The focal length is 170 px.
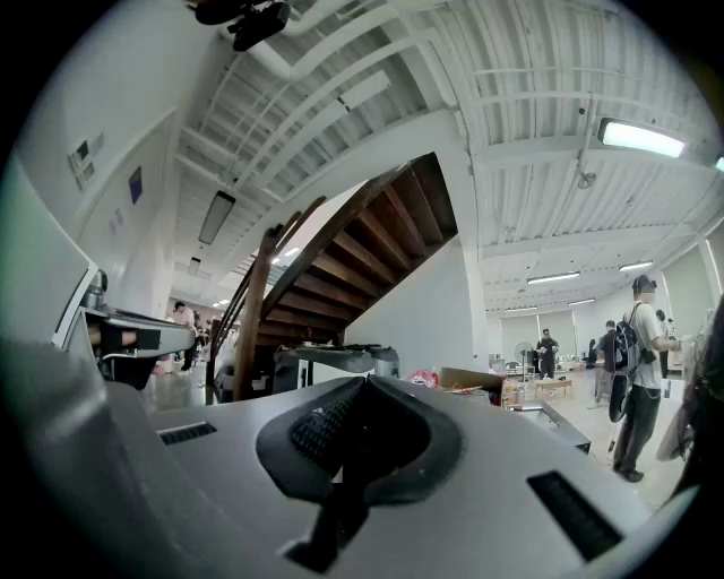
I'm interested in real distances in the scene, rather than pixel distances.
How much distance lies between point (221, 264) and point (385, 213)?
3983 millimetres

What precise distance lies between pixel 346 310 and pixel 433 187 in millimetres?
1991

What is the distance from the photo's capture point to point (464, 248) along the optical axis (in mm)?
2231

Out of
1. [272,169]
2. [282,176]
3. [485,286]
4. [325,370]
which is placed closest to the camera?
[325,370]

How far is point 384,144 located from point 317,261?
1.139m

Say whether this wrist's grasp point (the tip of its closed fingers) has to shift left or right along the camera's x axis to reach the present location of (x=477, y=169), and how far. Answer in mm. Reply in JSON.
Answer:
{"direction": "right", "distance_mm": 943}

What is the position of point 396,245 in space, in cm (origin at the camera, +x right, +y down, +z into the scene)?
(34.7, -50.2, 202.3)

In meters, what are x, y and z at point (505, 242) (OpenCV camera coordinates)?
(2.343, -0.767, 2.419)

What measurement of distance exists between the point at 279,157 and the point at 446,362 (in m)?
2.699

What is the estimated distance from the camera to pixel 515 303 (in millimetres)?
4932

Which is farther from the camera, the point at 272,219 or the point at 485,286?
the point at 485,286

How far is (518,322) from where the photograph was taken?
520.9 cm

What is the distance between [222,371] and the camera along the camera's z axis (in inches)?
65.25

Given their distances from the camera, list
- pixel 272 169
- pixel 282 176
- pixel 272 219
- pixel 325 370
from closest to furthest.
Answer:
pixel 325 370 → pixel 272 169 → pixel 282 176 → pixel 272 219

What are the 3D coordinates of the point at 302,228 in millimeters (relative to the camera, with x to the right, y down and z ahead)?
(-701, -629, 1723)

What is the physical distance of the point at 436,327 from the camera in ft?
6.810

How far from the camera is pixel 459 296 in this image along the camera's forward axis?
6.683ft

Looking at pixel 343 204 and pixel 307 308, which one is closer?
pixel 343 204

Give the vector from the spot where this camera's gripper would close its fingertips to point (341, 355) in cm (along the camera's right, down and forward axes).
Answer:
(-17.5, 41.3, 100.7)

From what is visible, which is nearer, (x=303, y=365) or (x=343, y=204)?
(x=303, y=365)

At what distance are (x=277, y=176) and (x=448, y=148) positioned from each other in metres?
1.676

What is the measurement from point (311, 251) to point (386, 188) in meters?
0.865

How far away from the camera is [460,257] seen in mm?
2155

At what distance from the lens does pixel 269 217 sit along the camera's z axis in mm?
1938

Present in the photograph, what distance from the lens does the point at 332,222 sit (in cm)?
146.4

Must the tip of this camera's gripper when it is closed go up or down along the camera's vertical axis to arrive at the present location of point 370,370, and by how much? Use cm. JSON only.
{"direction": "down", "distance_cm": 58.5}

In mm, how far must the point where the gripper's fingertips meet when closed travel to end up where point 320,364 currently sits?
1078
